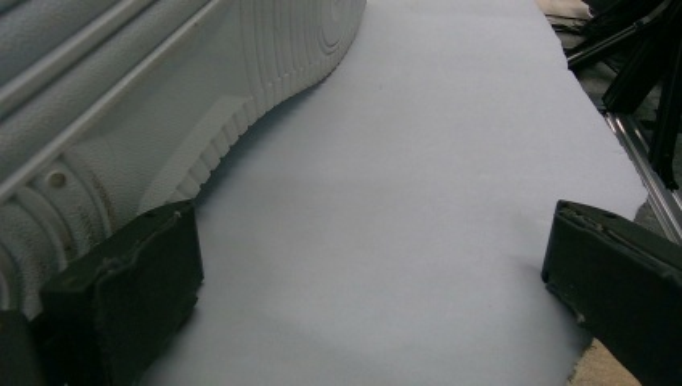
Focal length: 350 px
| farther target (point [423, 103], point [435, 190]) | Point [423, 103]. |
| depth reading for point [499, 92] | 0.154 metres. |
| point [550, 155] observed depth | 0.128 metres. |
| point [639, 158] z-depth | 1.021 metres. |
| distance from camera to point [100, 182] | 0.071 metres. |
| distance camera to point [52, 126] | 0.059 metres. |
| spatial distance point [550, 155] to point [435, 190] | 0.049 metres. |
